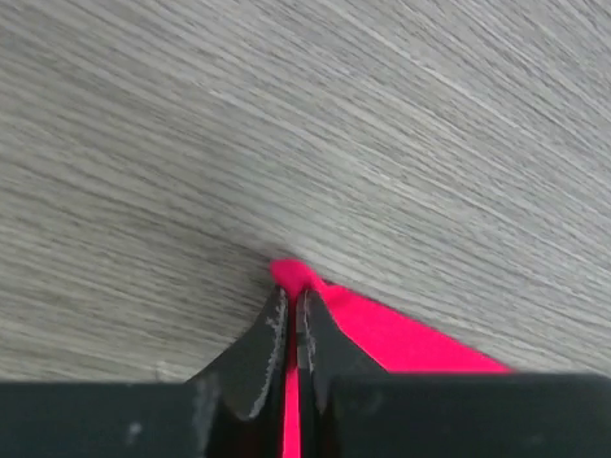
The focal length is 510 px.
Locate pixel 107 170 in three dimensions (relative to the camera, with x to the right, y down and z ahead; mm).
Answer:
(-50, -15, 129)

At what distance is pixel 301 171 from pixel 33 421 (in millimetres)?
121

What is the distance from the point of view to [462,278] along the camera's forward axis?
0.587 feet

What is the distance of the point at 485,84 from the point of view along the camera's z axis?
0.168 meters

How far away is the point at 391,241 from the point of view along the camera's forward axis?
6.49 inches

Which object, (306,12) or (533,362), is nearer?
(306,12)

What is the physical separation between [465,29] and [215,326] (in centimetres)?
12.0

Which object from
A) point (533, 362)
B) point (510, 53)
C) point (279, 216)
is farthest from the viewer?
point (533, 362)

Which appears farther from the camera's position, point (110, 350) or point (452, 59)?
point (452, 59)

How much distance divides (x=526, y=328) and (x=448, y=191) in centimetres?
6.9

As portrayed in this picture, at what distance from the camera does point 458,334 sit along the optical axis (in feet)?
0.600

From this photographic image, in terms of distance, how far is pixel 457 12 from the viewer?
159 mm

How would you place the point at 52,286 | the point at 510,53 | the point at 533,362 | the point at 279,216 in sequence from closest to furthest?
the point at 52,286, the point at 279,216, the point at 510,53, the point at 533,362

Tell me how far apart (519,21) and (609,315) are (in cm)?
12.9

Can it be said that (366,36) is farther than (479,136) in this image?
No

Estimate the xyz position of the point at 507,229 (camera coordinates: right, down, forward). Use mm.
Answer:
(73, 0, 183)

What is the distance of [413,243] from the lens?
0.552 feet

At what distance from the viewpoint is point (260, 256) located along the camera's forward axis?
14.8cm

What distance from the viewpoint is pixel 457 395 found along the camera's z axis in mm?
34

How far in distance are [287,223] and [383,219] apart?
0.033 meters

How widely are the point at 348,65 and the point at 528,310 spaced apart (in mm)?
117

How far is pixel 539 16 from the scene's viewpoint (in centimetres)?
17.2

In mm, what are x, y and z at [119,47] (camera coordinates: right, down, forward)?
(-45, -44, 125)
